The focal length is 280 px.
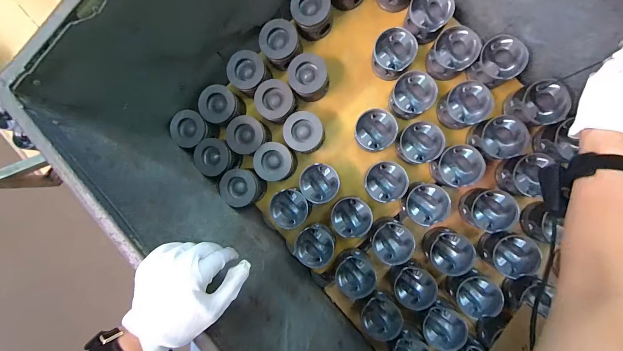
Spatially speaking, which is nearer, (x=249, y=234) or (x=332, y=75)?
(x=249, y=234)

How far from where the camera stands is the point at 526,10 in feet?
1.678

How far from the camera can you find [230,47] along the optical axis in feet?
2.172

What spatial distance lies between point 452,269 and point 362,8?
630 mm

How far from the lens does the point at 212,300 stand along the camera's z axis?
0.319 meters

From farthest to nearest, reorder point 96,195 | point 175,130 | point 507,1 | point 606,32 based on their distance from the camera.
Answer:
point 175,130
point 507,1
point 606,32
point 96,195

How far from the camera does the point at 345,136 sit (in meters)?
0.674

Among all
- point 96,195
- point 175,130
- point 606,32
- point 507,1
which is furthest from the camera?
point 175,130

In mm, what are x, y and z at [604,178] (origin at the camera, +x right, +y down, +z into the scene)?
(338, 3, 322)

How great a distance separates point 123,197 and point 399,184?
50.5 cm

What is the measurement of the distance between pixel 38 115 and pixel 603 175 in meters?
0.724

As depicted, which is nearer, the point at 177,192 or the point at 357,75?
the point at 177,192

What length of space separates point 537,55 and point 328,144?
462mm

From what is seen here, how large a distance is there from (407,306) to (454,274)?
12.4 centimetres

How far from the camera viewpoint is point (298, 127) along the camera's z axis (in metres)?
0.634

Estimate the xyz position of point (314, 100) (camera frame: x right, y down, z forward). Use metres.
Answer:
(0.008, -0.187, 0.699)

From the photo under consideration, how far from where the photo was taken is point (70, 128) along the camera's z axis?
0.404m

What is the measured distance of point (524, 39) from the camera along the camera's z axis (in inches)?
21.86

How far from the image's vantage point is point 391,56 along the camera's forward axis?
64.0 centimetres

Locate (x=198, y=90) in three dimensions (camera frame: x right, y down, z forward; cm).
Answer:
(-26.6, -20.2, 66.0)

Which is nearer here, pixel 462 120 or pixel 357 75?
pixel 462 120

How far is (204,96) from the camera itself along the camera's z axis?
0.650m

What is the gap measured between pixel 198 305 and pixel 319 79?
50.7cm
